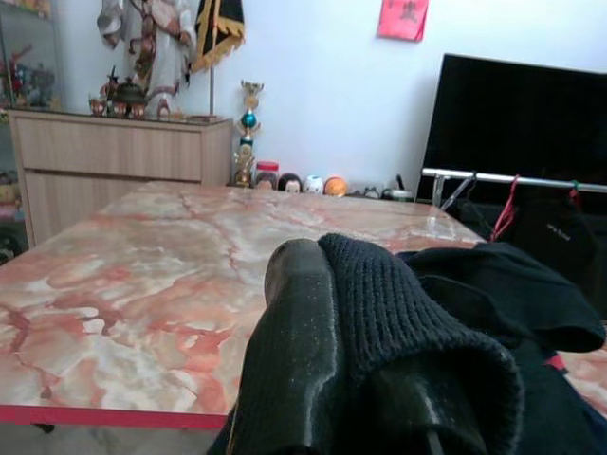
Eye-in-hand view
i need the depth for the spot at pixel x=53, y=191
The z-distance from the camera to the spot at pixel x=53, y=191 is 114.7 centimeters.
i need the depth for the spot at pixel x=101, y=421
The z-distance from the camera to the spot at pixel x=101, y=421 is 29.8 centimeters.
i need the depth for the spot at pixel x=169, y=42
The z-distance from the camera to the spot at pixel x=169, y=42 is 137.3 centimeters.
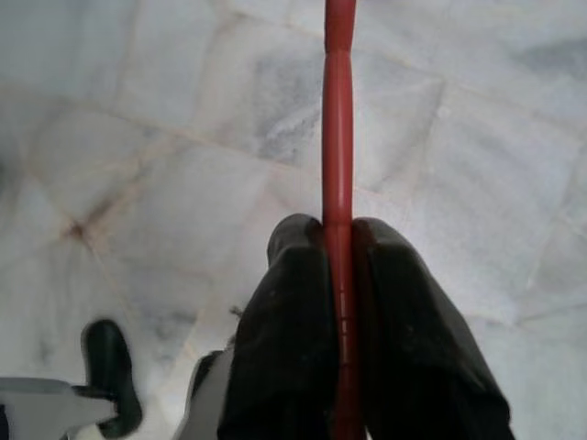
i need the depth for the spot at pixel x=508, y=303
The z-distance from the camera to the spot at pixel x=508, y=303 is 63.4 centimeters.
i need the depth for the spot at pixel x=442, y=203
The z-distance from the camera to the spot at pixel x=442, y=203 is 64.4 centimeters.
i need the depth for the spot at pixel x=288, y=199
The z-distance from the camera to the spot at pixel x=288, y=199 is 63.7 centimeters.
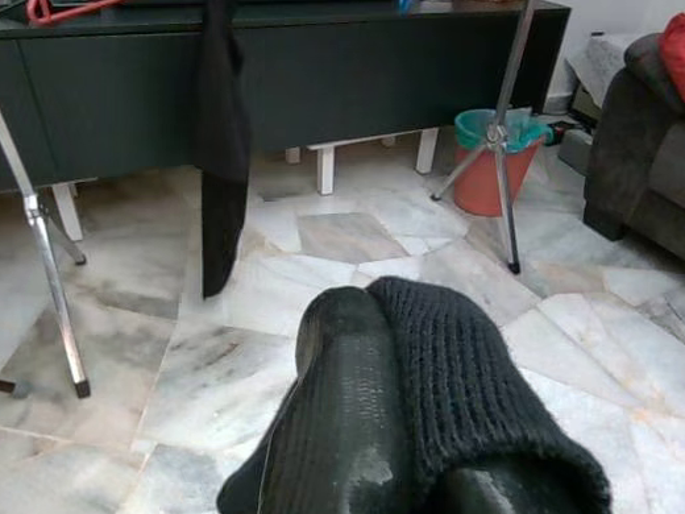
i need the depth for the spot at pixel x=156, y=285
The z-distance from the camera to the spot at pixel x=156, y=285 is 122.9 centimeters.
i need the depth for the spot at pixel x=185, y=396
The z-distance from the camera to the spot at pixel x=185, y=396 is 100.0 centimeters.
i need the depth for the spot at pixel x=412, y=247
The z-distance from the camera to the spot at pixel x=412, y=247 is 139.6 centimeters.
